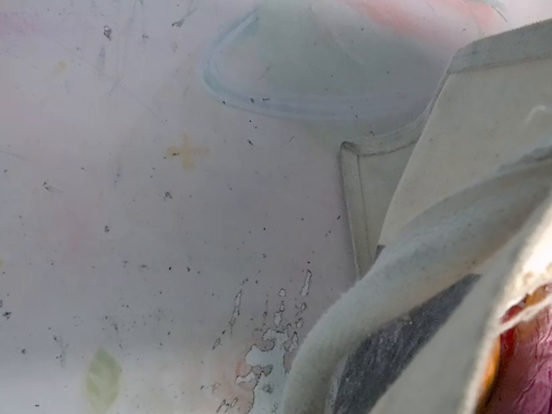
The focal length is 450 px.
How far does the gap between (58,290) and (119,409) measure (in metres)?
0.07

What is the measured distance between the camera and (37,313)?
27.3 cm

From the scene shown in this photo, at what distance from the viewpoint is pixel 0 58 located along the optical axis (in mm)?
322

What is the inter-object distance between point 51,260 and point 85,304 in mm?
29

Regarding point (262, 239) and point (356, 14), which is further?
point (356, 14)

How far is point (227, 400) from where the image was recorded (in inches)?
10.38

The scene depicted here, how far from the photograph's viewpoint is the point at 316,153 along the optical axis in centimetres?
32.7

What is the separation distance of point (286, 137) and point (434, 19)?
17.5 centimetres

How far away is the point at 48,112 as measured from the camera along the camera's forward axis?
314 millimetres

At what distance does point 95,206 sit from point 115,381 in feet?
0.31

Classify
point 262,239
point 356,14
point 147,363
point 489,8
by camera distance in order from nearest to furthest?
point 147,363 < point 262,239 < point 356,14 < point 489,8

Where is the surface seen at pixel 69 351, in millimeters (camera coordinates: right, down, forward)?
(-106, 74, 267)

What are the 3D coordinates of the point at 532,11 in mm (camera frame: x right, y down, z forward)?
(244, -176, 414)

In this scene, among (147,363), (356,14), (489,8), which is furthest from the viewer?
(489,8)

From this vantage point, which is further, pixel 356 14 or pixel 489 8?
pixel 489 8

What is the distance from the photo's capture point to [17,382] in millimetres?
260

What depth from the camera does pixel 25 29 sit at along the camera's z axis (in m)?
0.33

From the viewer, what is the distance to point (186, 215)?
0.986 ft

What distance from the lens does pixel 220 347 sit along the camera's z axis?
27.4 cm

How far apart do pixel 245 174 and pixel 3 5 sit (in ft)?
0.53

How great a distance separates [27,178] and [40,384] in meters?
0.11

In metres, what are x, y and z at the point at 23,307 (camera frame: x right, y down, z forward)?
(-0.127, 0.052, 0.273)
